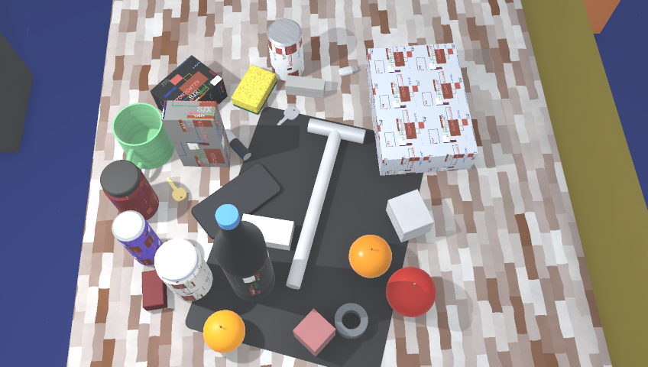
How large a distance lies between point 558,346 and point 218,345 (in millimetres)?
558

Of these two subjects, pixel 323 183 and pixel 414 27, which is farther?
pixel 414 27

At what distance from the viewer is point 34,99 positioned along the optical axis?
2.313 metres

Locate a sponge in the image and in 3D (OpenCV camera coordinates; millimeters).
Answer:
(254, 89), at (-138, -185, 1187)

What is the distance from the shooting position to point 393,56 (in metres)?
1.176

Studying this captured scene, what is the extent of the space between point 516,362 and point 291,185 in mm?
497

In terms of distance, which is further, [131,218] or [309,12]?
[309,12]

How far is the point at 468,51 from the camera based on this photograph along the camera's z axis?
4.133 feet

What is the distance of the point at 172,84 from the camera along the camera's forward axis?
3.789 feet

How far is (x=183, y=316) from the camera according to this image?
1.027 m

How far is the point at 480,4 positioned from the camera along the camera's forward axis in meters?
1.314

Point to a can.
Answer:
[136,236]

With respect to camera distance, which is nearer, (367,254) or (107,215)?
(367,254)

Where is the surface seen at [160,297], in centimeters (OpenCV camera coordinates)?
(-27.6, 19.3, 101.3)

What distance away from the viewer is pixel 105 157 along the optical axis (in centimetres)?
116.0

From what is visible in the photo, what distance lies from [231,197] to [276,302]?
21.4 cm

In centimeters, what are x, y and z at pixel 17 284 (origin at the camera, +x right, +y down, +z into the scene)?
(-102.1, 33.7, 200.0)

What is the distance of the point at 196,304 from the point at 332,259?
24.7cm

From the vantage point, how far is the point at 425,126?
1.108 m
